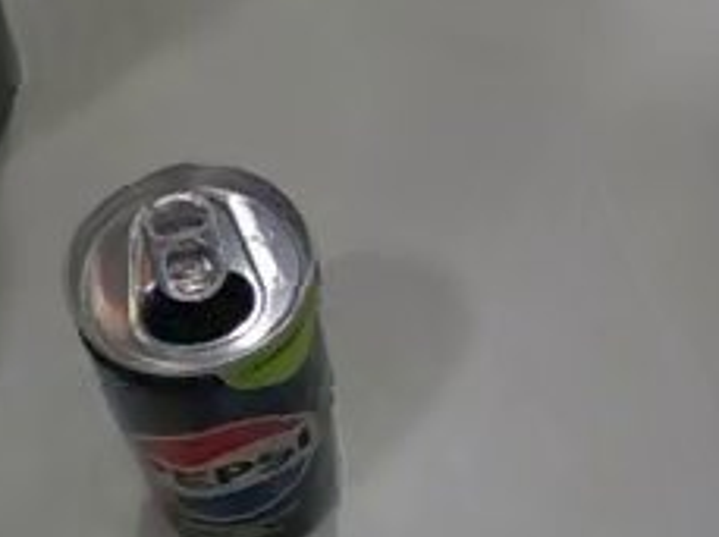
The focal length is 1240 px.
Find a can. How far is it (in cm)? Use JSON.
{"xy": [202, 325], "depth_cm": 24.9}
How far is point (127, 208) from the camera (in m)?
0.264
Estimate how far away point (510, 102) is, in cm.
40.7
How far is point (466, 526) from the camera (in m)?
0.328
